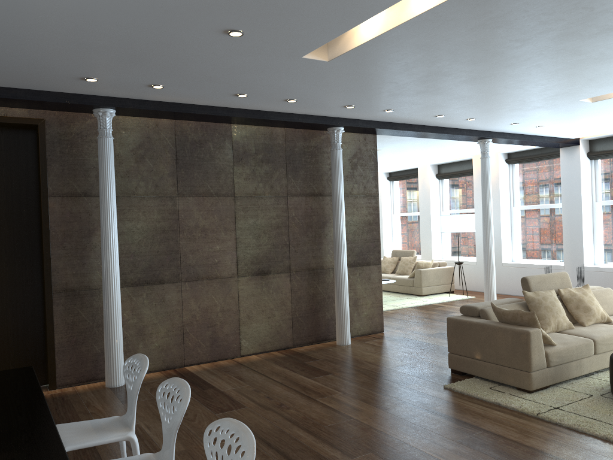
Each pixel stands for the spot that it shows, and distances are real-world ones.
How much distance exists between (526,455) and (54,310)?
15.1ft

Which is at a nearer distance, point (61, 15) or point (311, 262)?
point (61, 15)

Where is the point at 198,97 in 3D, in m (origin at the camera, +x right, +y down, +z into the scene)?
(-1.14, -1.40, 5.61)

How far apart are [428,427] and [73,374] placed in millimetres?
3713

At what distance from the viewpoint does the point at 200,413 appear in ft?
15.2

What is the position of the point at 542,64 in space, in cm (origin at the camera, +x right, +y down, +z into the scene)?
(217, -152, 488)

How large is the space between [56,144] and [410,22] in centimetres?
385

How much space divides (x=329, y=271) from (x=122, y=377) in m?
3.00

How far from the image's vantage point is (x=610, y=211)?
960 cm

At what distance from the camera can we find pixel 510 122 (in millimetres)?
7730

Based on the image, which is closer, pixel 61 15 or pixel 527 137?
pixel 61 15

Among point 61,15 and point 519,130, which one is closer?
point 61,15

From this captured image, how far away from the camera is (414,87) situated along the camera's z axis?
5531mm

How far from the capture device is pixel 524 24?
3.84 meters

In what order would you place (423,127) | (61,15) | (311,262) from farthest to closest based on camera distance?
(423,127) > (311,262) > (61,15)

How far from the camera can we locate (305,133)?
714cm

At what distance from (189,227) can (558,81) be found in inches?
171

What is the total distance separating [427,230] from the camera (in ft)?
43.0

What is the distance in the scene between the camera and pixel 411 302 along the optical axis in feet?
34.3

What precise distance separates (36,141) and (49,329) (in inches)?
78.7

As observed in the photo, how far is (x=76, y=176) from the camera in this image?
565cm

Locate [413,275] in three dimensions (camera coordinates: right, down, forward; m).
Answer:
(2.33, 0.98, 11.53)

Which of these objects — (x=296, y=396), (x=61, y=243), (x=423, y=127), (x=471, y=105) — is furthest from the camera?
(x=423, y=127)
